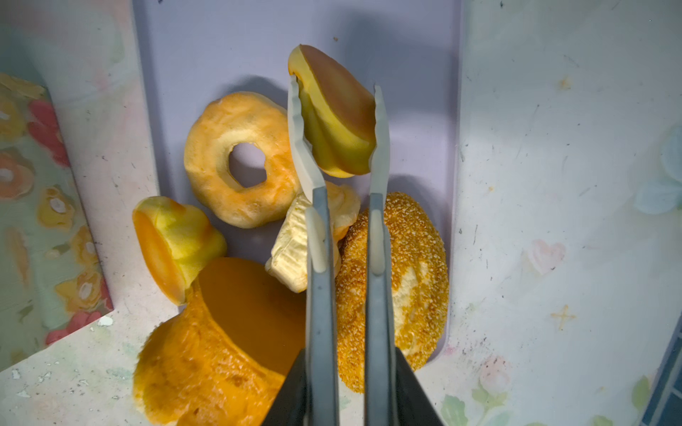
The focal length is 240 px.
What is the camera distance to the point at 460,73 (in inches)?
8.18

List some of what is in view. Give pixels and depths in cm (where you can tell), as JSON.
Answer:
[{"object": "lilac tray", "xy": [221, 44], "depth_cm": 20.6}, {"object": "seeded loaf", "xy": [406, 276], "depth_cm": 18.0}, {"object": "yellow-sided bun", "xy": [173, 243], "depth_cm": 17.3}, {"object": "large orange bun", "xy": [221, 350], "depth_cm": 13.5}, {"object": "ring doughnut", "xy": [240, 158]}]

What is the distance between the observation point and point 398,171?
0.222m

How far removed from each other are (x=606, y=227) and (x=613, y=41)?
0.503 ft

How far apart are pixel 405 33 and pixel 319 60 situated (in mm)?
113

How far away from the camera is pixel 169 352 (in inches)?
6.04

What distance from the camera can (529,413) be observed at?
10.50 inches

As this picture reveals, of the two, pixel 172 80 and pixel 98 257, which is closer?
pixel 172 80

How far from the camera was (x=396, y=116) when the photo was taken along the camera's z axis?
0.214 metres

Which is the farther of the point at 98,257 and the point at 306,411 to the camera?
the point at 98,257

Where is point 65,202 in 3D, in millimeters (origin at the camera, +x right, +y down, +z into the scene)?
(-253, -18, 216)

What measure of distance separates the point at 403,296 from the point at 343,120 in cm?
12.2

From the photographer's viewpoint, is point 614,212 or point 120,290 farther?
point 120,290

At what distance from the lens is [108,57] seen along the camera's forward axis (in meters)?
0.211

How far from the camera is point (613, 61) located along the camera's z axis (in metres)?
0.206

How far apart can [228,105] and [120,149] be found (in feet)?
0.414

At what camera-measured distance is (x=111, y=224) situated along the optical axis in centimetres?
23.8

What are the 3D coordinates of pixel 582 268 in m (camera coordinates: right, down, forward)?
(0.234, 0.041, 0.238)
